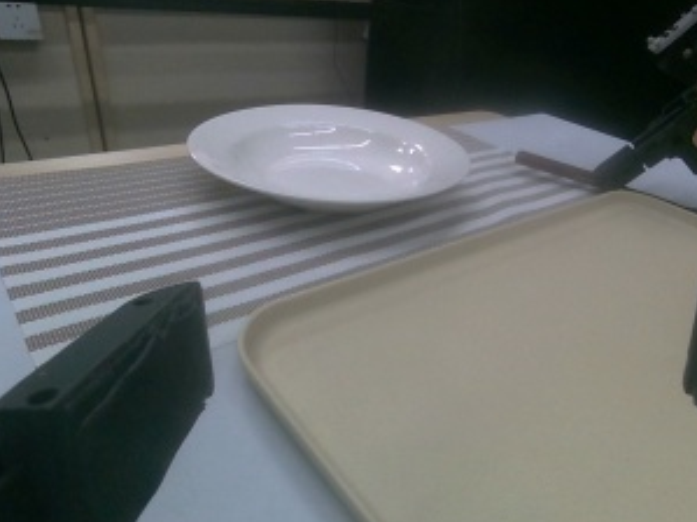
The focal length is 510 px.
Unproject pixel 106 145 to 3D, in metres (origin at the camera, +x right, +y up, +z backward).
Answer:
(-0.665, 0.319, -1.468)

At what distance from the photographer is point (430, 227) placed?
0.365 metres

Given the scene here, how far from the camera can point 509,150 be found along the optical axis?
21.15 inches

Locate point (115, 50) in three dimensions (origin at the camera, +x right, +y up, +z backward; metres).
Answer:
(-0.604, 0.551, -1.385)

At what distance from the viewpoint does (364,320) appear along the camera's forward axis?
26.0 centimetres

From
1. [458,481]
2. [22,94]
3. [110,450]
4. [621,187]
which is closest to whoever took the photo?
[110,450]

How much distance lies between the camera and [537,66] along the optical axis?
1093 millimetres

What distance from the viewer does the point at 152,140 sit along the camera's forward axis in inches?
60.50

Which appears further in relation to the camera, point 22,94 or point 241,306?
point 22,94

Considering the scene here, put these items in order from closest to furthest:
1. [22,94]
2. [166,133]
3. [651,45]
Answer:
[651,45] → [22,94] → [166,133]

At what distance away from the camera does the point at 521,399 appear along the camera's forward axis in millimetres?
218

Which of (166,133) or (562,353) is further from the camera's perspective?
(166,133)

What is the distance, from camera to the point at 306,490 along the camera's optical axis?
18.0 cm

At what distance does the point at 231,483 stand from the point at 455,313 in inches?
5.60

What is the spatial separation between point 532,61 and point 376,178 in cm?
87.3

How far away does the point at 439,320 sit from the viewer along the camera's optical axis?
0.264 meters

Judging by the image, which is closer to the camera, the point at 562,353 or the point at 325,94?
the point at 562,353

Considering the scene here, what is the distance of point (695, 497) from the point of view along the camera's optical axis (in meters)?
0.178

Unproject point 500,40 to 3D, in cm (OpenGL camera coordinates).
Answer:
(36.5, 53.0, -119.0)

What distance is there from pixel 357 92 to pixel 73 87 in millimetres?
946

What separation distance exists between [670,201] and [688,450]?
32.3 cm

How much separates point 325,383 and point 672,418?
0.156 m

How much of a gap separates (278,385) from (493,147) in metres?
0.415
